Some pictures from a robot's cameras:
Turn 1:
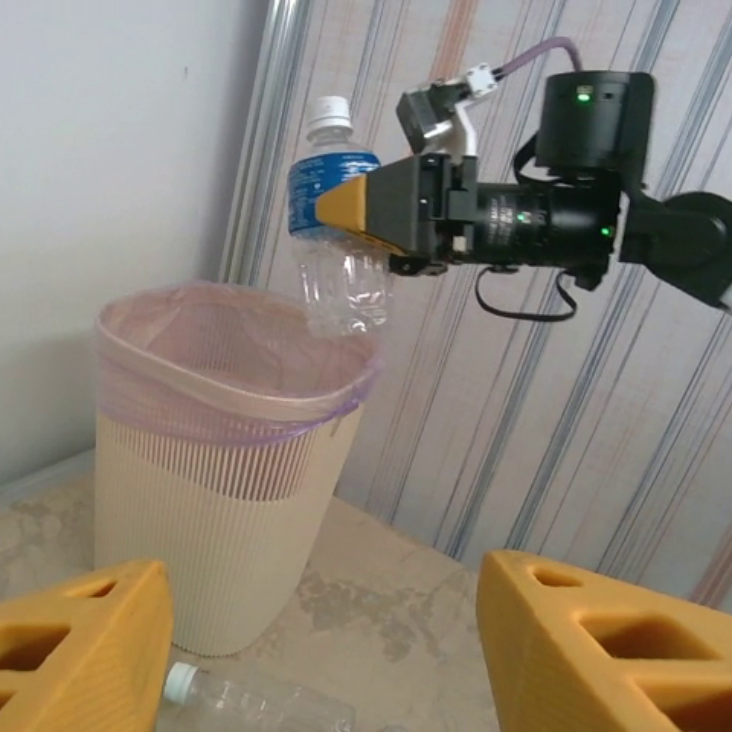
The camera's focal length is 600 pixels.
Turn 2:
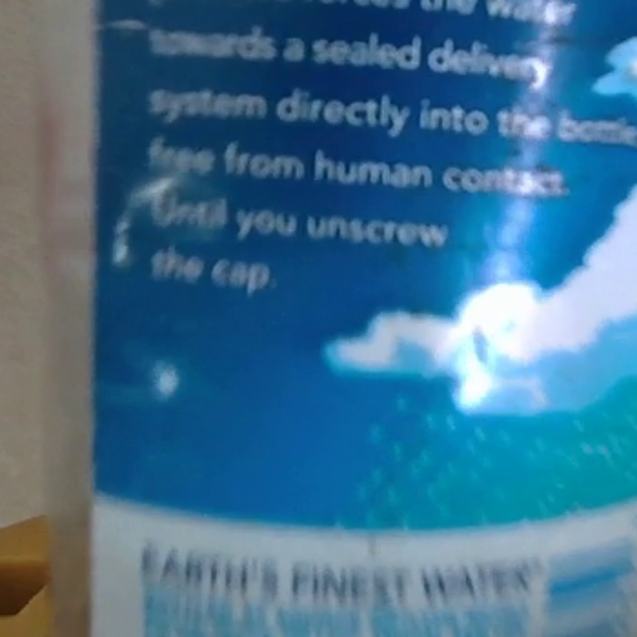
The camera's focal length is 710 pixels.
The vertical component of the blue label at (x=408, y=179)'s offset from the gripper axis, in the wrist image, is 5.8 cm up.
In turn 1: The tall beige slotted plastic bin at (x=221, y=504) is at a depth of 49.8 cm.
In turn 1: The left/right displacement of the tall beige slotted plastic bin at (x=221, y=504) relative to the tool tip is 8.1 cm to the left.
